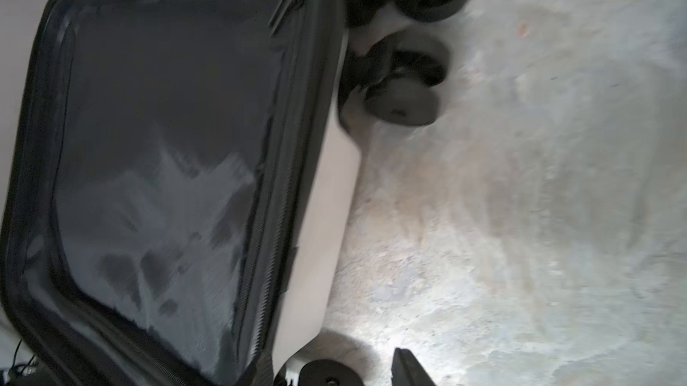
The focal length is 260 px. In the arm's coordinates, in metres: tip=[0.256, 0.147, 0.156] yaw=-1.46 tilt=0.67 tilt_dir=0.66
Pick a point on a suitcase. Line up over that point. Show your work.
Suitcase: pixel (187, 157)
Spot straight below the gripper: (400, 287)
Gap right in the picture: about -0.127 m
Gap up in the picture: about 0.092 m
Picture right, in the arm's axes = (cos(yaw), sin(yaw)) = (cos(-1.46), sin(-1.46)) = (0.111, -0.994)
Picture up, in the arm's axes = (-sin(yaw), cos(yaw)) = (0.994, 0.111)
Move = gap right * picture right + gap up * picture up = -0.127 * (0.111, -0.994) + 0.092 * (0.994, 0.111) = (0.077, 0.136) m
New position = tip + move = (0.256, 0.147) + (0.077, 0.136) = (0.333, 0.283) m
Length of the move = sqrt(0.077^2 + 0.136^2) = 0.156 m
Lined up before moving (within 0.02 m)? 0.156 >= 0.02, so no
